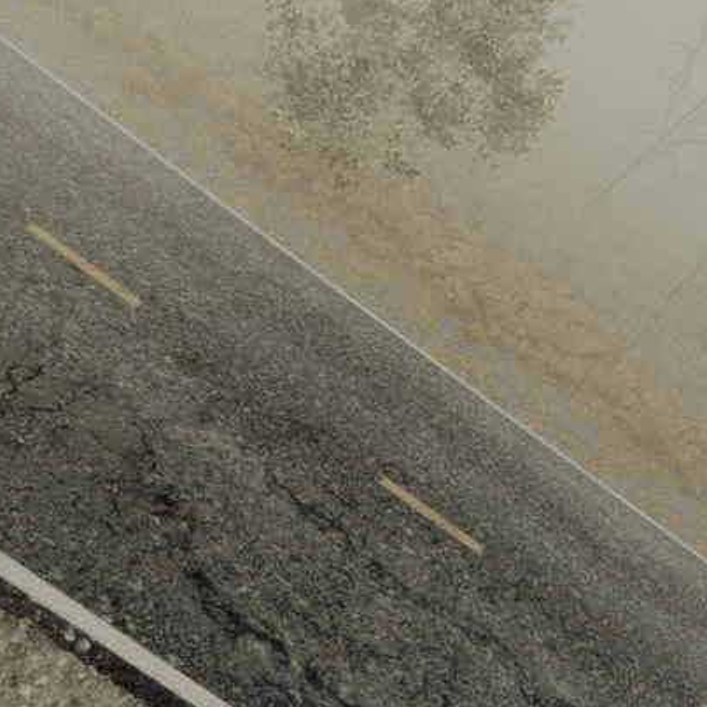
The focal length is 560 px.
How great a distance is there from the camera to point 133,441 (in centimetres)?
598

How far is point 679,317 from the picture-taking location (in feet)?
73.7

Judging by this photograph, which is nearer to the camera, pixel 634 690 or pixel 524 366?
pixel 634 690

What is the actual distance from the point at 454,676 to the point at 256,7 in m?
18.9

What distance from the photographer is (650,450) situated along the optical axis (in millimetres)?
13517

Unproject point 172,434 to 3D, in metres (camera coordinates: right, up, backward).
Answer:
(-2.14, -0.97, -6.31)

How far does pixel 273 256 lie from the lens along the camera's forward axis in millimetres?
10085

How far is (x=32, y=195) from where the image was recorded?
7.57 m

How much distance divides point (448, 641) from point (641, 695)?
333cm

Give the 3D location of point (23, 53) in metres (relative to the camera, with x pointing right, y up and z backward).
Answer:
(-5.95, 5.35, -9.94)

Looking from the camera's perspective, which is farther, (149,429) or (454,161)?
(454,161)

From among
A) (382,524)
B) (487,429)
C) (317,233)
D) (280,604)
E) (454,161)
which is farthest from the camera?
(454,161)

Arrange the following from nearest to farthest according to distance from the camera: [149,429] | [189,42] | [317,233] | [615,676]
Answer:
[149,429] → [615,676] → [317,233] → [189,42]

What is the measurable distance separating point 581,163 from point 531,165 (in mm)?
7162

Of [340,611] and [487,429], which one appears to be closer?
[340,611]

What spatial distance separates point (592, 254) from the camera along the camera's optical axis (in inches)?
815

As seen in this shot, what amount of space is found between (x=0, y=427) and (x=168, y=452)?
174cm

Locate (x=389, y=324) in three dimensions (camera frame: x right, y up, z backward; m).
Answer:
(0.64, 0.51, -11.04)

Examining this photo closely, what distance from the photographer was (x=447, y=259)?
1395 centimetres

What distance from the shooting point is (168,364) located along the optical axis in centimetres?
695

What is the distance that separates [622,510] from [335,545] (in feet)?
22.7

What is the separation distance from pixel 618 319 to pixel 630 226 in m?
10.4

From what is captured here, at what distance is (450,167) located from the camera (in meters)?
18.4
